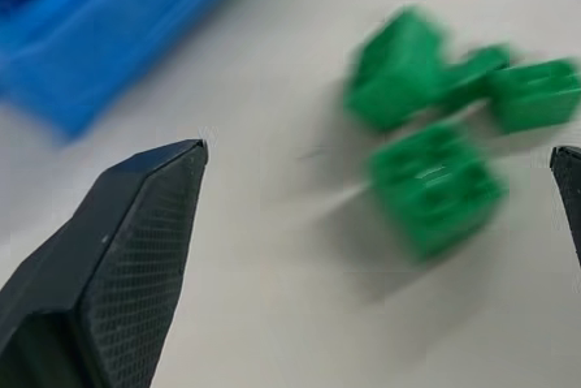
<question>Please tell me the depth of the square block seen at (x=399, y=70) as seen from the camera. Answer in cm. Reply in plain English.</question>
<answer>The depth of the square block seen at (x=399, y=70) is 16.6 cm.</answer>
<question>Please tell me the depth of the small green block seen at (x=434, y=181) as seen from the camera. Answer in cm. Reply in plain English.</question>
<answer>The depth of the small green block seen at (x=434, y=181) is 14.9 cm.</answer>
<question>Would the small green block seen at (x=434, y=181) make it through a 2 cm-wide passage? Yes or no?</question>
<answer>No.</answer>
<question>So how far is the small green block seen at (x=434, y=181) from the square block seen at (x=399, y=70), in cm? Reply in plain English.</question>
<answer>distance from the small green block seen at (x=434, y=181) to the square block seen at (x=399, y=70) is roughly 3.9 cm</answer>
